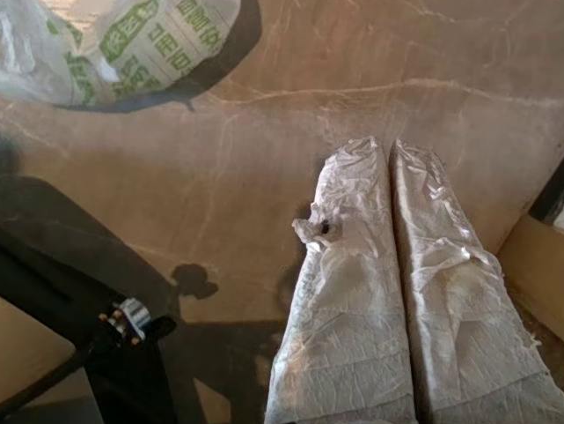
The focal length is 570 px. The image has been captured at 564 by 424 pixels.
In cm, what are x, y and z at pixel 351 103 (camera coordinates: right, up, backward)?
(7.4, 11.7, -60.6)

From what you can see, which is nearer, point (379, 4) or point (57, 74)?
point (57, 74)

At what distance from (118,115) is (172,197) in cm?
10.0

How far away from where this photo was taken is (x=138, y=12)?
381 mm

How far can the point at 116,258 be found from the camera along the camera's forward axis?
2.078ft

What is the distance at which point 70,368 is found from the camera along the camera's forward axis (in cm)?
39.4

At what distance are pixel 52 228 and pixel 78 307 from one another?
0.780 feet

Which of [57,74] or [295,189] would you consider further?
[295,189]

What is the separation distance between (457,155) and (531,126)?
0.09 meters

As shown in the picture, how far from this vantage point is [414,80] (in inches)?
23.82

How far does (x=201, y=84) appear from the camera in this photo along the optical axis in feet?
1.95

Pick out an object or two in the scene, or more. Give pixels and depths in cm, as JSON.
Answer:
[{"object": "floor tiles", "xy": [386, 3], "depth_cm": 58.6}]

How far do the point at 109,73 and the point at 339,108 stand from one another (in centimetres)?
26.6

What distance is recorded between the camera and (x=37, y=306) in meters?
0.39

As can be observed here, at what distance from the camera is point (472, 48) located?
1.975 feet

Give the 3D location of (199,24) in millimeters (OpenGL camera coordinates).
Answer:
(-61, 138, -421)

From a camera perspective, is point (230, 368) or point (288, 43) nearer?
point (288, 43)

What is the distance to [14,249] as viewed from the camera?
42.3 cm
